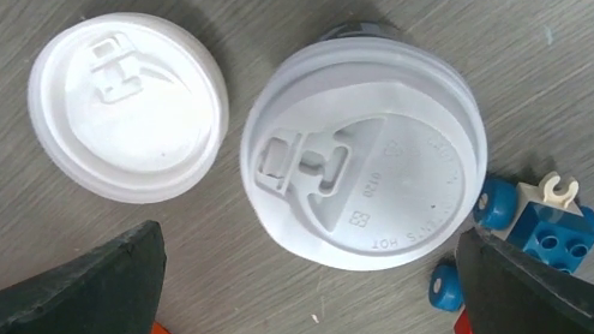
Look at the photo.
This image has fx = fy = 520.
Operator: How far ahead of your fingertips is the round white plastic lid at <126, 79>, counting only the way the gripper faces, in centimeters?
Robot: 11.1cm
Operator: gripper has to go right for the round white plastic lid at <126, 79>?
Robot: no
